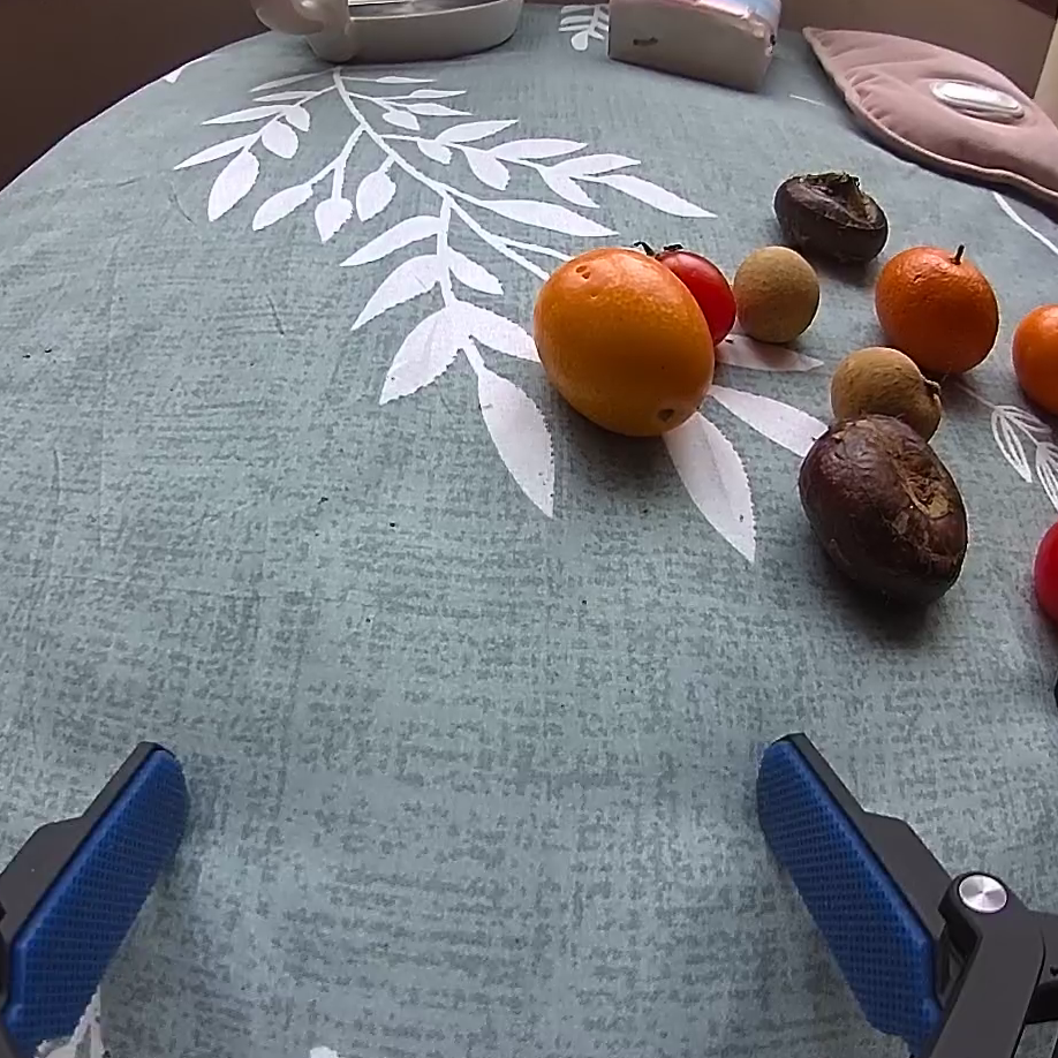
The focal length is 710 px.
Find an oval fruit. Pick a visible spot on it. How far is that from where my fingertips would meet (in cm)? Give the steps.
Where the fingertips would meet: pixel (470, 730), depth ≈ 13.1 cm
Oval fruit: pixel (624, 339), depth ≈ 13.9 cm
Ahead = object depth - fingertip depth = 13.9 - 13.1 = 0.8 cm
Right of the fingertips ≈ 3.1 cm
Down from the fingertips ≈ -7.7 cm
Total distance = √(ahead² + right² + down²) = √(0.8² + 3.1² + (-7.7)²) = 8.3 cm
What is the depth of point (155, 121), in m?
0.278
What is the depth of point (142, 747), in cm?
10.2
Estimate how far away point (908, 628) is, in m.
0.126
